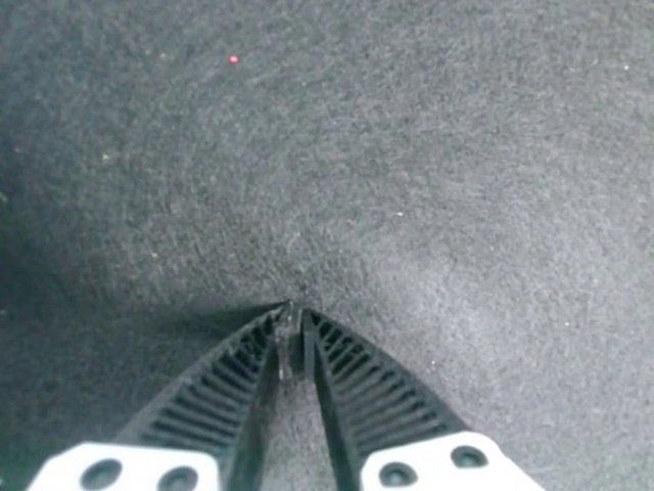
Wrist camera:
the spot at pixel 340,31 distance from lens (millimeters): 128
lens-to-spot at pixel 432,429 distance (millimeters): 88
depth of the spot at pixel 313,168 (millimeters): 134
the spot at pixel 313,168 / the spot at pixel 592,269 distance (millimeters): 90
point-to-point distance the spot at pixel 432,429–the spot at pixel 460,160 (millimeters): 79
